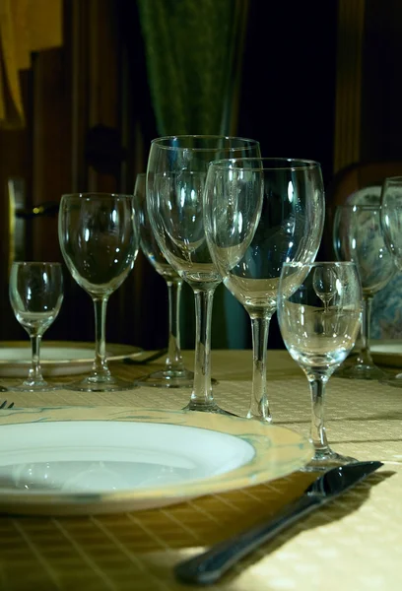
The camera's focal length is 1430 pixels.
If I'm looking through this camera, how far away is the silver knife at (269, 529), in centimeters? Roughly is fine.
Around 74 cm.
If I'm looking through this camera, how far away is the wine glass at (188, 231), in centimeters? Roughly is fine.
Around 104 cm.
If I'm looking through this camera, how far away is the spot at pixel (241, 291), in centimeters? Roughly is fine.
Around 100 cm.
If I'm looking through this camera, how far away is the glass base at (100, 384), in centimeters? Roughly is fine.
Around 123 cm.
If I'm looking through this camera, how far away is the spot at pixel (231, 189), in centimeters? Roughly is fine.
Around 97 cm.
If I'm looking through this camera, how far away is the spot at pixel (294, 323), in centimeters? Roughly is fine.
Around 89 cm.
